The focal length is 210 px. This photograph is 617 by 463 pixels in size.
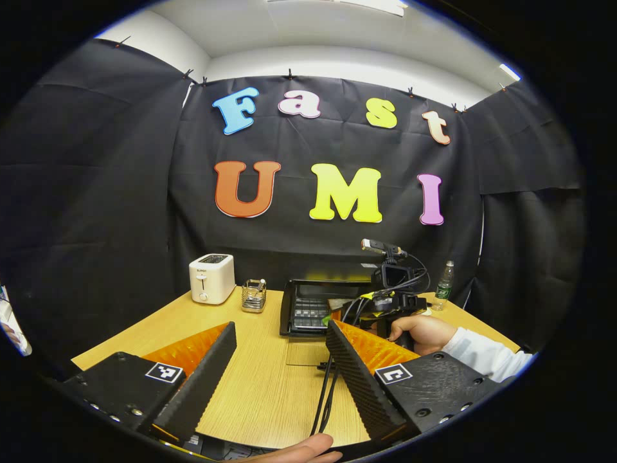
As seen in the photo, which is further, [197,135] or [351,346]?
[197,135]

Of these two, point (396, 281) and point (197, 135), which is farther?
point (197, 135)

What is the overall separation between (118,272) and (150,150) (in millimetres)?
604

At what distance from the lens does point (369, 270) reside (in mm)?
583

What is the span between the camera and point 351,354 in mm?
95

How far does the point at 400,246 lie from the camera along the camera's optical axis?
2.868 ft

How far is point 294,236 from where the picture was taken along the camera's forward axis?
2.788ft

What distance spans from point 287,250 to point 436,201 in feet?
2.56

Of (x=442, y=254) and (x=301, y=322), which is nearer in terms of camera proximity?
(x=301, y=322)

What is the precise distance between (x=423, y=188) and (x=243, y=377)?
106.0 cm

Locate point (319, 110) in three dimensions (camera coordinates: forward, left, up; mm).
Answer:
(877, -73, 693)

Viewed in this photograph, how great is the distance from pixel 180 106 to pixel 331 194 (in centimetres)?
94.0

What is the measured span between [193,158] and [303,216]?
0.60m

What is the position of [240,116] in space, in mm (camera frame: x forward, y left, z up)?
(838, 323, 664)

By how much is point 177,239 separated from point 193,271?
38.8cm

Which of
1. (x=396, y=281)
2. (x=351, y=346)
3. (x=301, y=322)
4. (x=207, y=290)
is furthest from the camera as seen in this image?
(x=207, y=290)

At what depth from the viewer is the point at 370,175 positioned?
35.08 inches

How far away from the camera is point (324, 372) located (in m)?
0.32

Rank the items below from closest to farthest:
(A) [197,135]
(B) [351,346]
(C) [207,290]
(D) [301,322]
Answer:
(B) [351,346]
(D) [301,322]
(C) [207,290]
(A) [197,135]

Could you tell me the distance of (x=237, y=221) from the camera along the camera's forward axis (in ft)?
2.73

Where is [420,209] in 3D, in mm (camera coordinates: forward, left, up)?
(878, -538, 121)

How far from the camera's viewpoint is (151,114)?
0.56m

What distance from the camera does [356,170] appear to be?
0.90 meters
